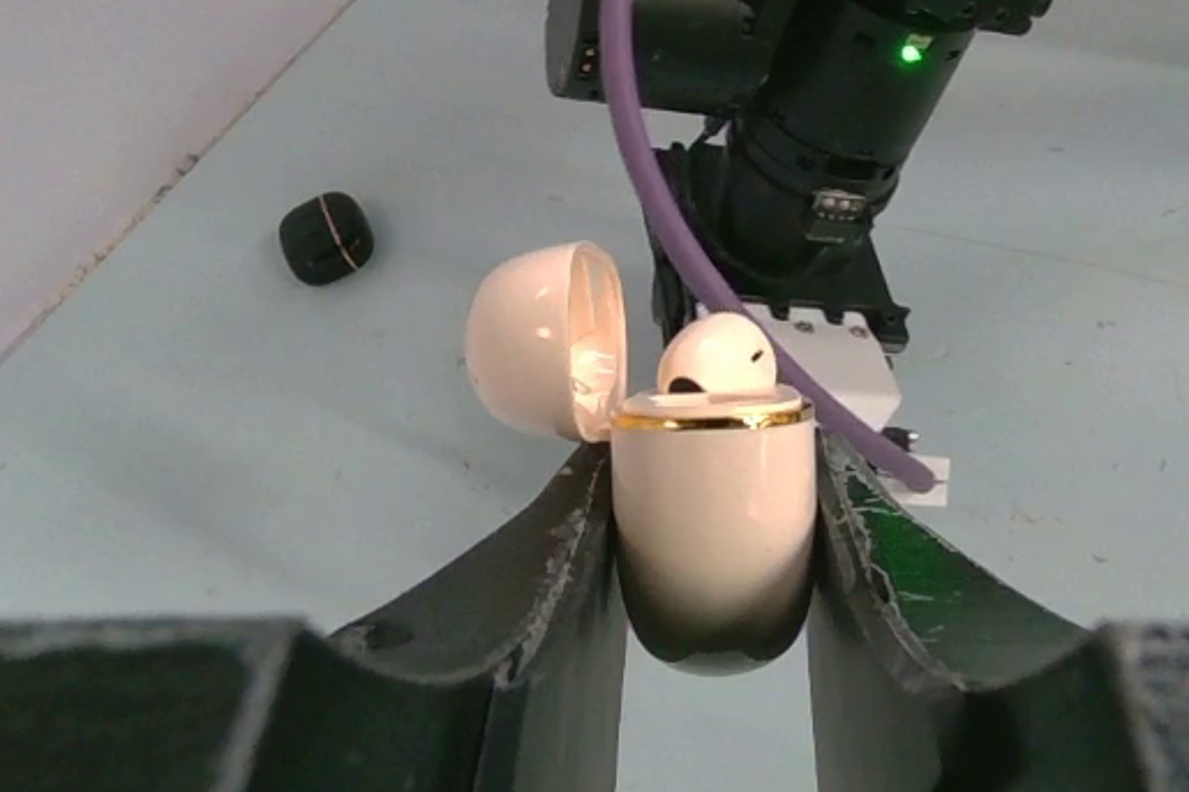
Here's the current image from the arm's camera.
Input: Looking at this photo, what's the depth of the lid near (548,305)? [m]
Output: Its depth is about 0.104m.
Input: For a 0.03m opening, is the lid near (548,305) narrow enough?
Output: yes
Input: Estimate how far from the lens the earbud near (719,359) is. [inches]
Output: The depth is 5.0in.
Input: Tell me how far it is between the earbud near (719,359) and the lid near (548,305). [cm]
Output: Around 3.0cm.
